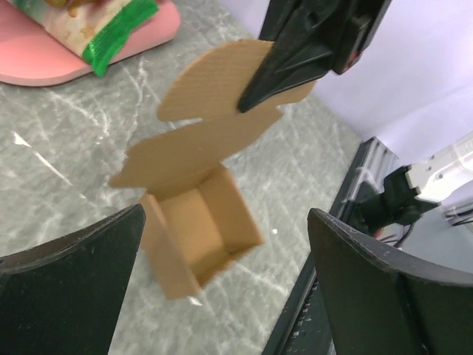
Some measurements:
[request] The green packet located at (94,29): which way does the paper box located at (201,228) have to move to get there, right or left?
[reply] Left.
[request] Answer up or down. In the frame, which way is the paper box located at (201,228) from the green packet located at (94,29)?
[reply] Down.
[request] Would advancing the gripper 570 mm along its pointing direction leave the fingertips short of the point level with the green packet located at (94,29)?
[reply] No.
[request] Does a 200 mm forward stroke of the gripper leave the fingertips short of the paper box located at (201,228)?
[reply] No.
